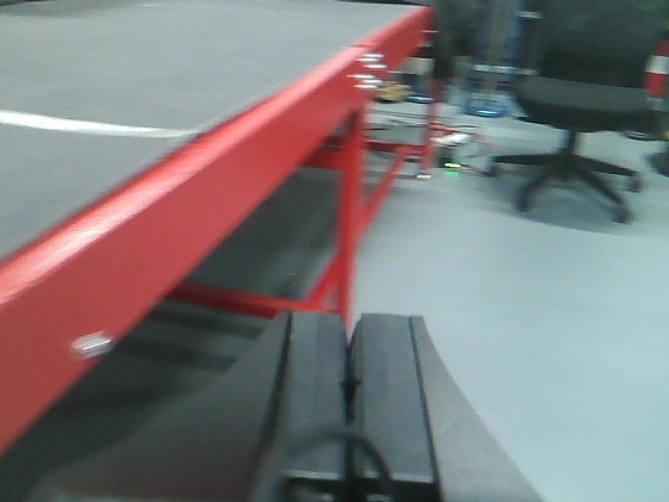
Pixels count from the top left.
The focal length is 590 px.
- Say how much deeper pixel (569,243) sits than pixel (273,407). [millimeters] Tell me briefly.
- Roughly 2059 millimeters farther from the camera.
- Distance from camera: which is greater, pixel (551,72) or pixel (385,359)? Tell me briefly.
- Looks like pixel (551,72).
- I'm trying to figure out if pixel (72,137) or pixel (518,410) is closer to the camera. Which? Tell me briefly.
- Looks like pixel (72,137).
